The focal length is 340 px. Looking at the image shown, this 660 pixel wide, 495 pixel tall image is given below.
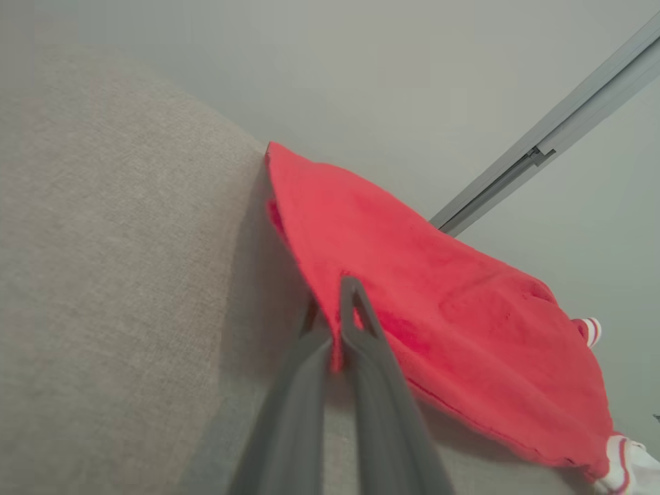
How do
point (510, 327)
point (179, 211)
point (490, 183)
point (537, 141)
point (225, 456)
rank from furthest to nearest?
point (490, 183) → point (537, 141) → point (510, 327) → point (179, 211) → point (225, 456)

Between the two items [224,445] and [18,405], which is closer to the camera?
[18,405]

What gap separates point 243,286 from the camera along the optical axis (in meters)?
0.175

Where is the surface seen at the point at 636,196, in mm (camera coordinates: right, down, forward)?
(529, -88, 548)

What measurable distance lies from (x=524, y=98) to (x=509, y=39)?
8.7 cm

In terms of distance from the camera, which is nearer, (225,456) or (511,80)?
(225,456)

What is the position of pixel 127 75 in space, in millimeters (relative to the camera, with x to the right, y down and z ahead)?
(-144, -123, 245)

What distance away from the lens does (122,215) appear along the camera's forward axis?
0.164m

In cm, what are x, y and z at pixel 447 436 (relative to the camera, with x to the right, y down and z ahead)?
(6.7, 10.7, 18.2)

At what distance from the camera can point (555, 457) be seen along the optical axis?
0.202 meters

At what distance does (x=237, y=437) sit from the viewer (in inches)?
5.03

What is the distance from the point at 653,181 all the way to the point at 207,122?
2.248ft

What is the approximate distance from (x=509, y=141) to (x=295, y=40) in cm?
35.5

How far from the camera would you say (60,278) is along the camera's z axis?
0.130m

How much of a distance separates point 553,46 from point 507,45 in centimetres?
6.2

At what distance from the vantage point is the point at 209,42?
0.486m

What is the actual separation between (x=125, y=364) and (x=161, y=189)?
0.333 feet

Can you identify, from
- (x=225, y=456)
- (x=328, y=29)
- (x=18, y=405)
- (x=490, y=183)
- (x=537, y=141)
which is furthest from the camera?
(x=490, y=183)

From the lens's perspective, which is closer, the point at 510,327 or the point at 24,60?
the point at 24,60

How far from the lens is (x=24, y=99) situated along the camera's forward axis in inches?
6.99

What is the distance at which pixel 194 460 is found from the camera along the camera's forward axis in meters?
0.115

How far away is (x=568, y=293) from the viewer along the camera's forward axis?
0.697 metres

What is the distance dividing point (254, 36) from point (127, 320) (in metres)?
0.467
